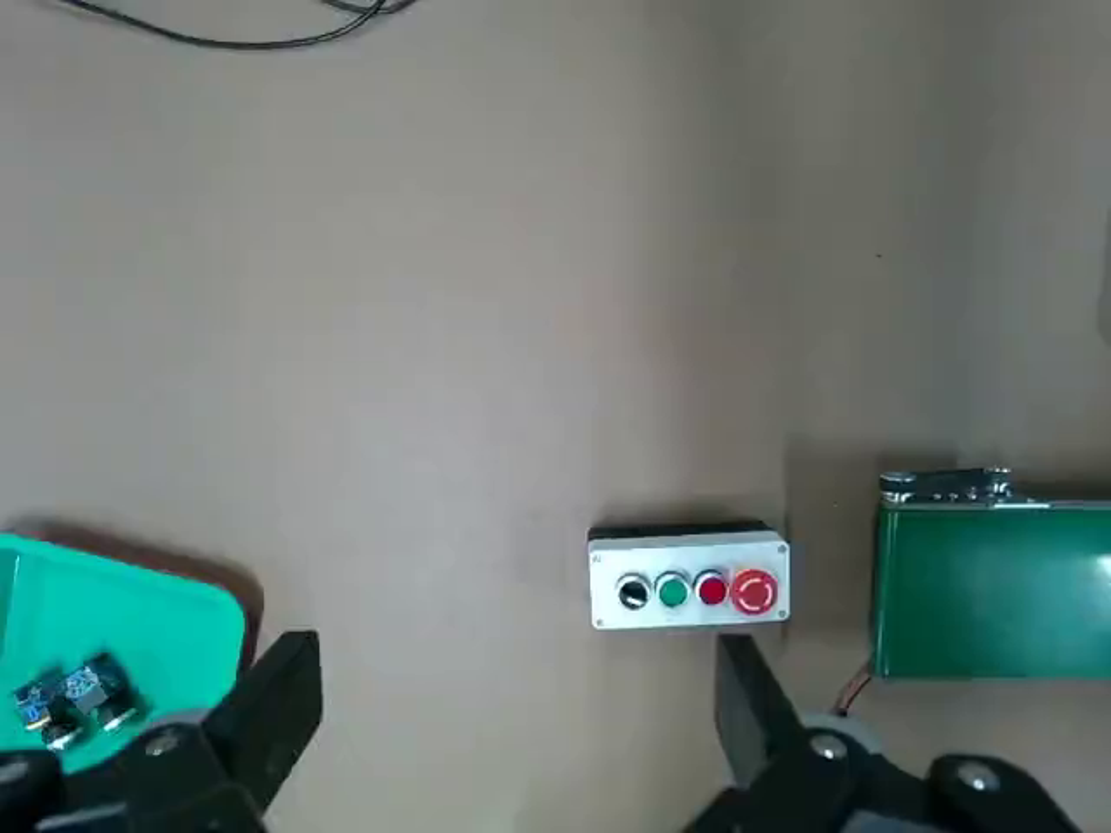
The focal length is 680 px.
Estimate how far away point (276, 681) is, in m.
0.120
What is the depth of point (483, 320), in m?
0.615
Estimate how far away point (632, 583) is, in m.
0.567
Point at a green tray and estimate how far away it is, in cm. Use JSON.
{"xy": [72, 606], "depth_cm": 66.4}
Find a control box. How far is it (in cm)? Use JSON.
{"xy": [723, 573], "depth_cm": 56.9}
